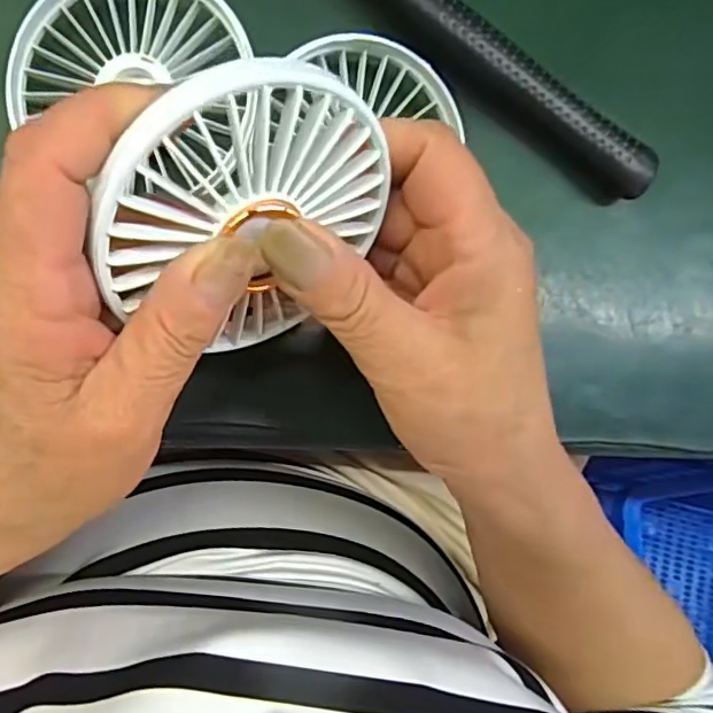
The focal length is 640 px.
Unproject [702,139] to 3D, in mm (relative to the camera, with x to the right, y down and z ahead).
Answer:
(153, -97, 319)

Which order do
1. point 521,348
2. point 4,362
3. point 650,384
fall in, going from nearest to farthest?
point 4,362, point 521,348, point 650,384

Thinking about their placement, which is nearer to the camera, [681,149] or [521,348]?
[521,348]

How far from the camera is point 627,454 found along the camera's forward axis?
1.007ft

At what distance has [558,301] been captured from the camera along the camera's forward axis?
0.968ft

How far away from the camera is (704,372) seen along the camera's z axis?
31.1 cm

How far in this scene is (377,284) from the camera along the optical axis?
183 mm

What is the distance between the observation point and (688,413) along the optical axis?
12.19 inches

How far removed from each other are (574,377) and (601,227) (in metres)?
0.066

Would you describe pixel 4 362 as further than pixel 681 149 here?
No

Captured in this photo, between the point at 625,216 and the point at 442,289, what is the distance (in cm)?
14.6

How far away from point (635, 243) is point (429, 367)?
0.166 m

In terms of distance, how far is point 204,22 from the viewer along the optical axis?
23.8cm

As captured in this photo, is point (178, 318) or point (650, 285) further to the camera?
point (650, 285)

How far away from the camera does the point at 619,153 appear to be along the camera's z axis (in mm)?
282

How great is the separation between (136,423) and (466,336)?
9.6 cm

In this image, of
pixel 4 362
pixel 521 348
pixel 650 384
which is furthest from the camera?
pixel 650 384

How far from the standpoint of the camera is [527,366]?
0.199 metres

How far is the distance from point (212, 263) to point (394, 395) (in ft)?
0.210

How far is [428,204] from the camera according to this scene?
0.194 m

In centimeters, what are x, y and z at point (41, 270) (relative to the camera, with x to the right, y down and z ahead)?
(-7.5, -2.0, 14.5)

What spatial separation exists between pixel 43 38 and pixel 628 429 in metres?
0.289

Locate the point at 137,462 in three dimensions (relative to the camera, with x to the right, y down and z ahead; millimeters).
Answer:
(-61, 30, 169)
